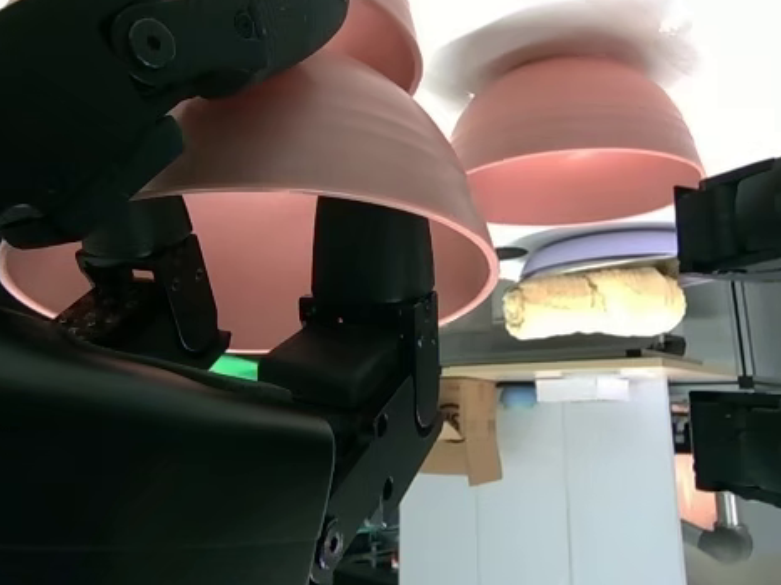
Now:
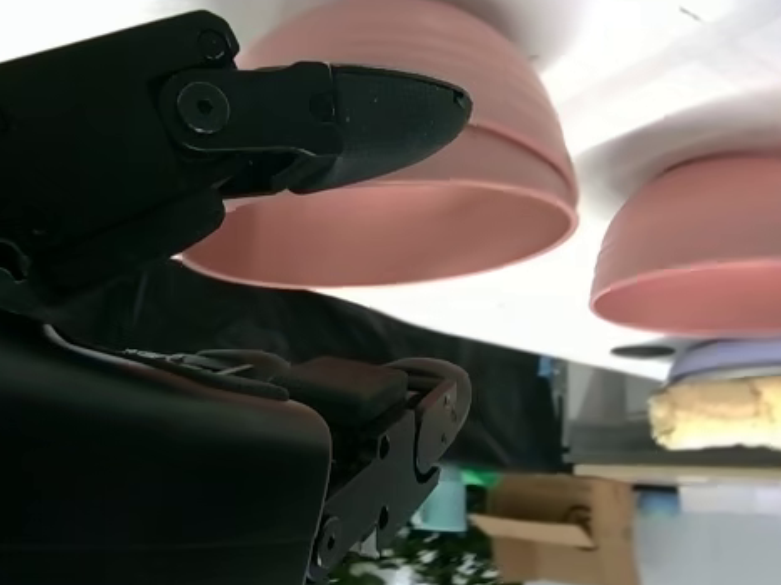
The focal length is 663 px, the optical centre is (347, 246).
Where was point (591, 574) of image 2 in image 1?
[458, 463]
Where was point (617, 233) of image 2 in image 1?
[463, 128]
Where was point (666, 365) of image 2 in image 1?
[519, 265]
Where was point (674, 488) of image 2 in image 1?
[532, 383]
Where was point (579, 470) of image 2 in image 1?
[449, 371]
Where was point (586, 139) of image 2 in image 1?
[435, 36]
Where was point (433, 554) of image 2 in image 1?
hidden
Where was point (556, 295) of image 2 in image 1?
hidden
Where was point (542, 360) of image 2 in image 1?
hidden
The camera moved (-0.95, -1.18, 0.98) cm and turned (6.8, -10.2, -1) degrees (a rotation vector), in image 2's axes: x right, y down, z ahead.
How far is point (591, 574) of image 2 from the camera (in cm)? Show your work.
Same point in image 1: (458, 463)
Lens distortion: small
Without the rotation = (458, 463) rotated by (-6.8, 10.2, 1) degrees = (589, 571)
Disparity in y = 571 - 574 = -3 px, too small to triangulate
Depth by eye ~ 180.2 cm
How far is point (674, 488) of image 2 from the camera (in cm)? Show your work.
Same point in image 1: (532, 383)
Lens distortion: small
Without the rotation = (532, 383) rotated by (-6.8, 10.2, 1) degrees = (673, 485)
Disparity in y = 485 - 488 = -3 px, too small to triangulate
Depth by eye ~ 185.5 cm
